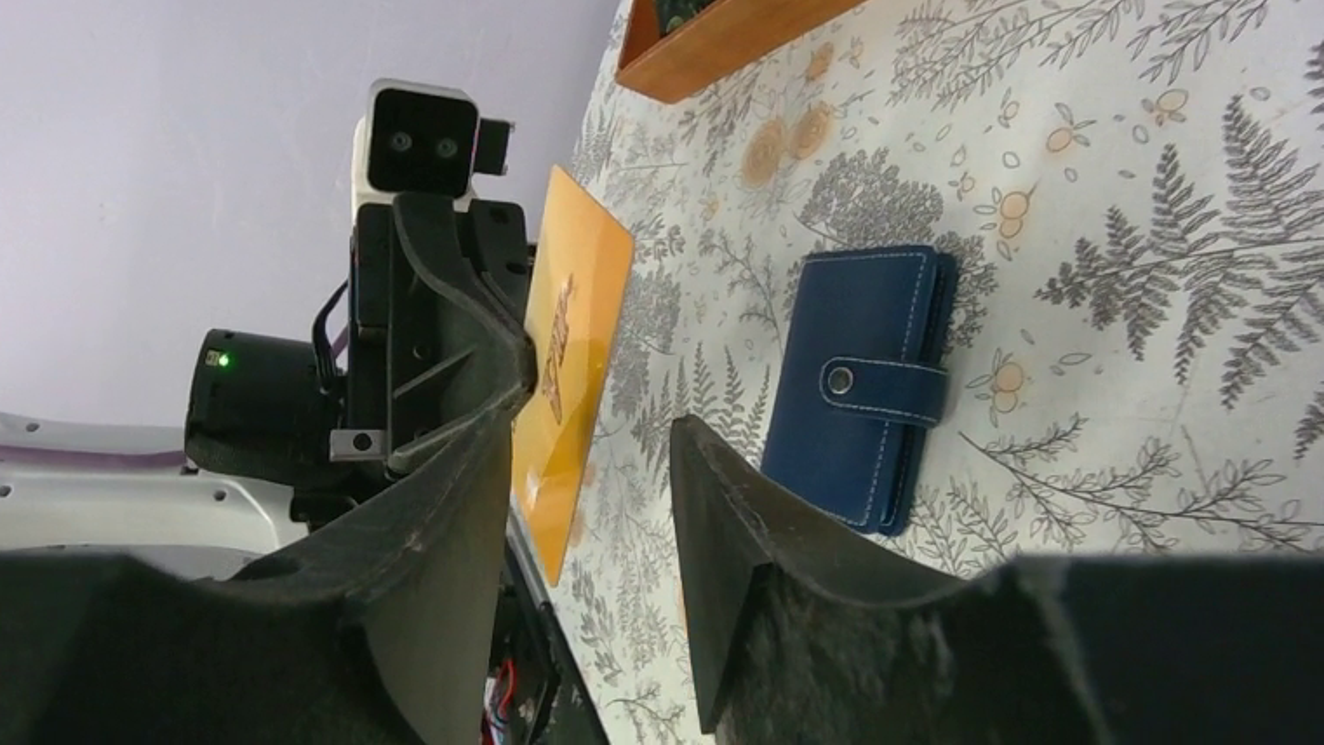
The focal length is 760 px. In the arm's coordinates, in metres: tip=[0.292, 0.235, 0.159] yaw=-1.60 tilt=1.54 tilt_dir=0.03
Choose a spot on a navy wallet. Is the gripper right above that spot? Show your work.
Navy wallet: pixel (860, 392)
Going straight down, the gripper lands at: (1107, 543)
Offset right in the picture ~ -0.046 m
Offset up in the picture ~ 0.067 m
Picture right, in the arm's axes = (cos(yaw), sin(yaw)) = (cos(-1.60), sin(-1.60)) = (-0.029, -1.000)
Picture up, in the arm's axes = (-sin(yaw), cos(yaw)) = (1.000, -0.029)
Move = offset right * picture right + offset up * picture up = -0.046 * (-0.029, -1.000) + 0.067 * (1.000, -0.029) = (0.068, 0.044) m
Target = tip + move = (0.292, 0.235) + (0.068, 0.044) = (0.360, 0.279) m
Distance to move = sqrt(0.068**2 + 0.044**2) = 0.081 m
Lined up (within 0.02 m)? 0.081 >= 0.02, so no
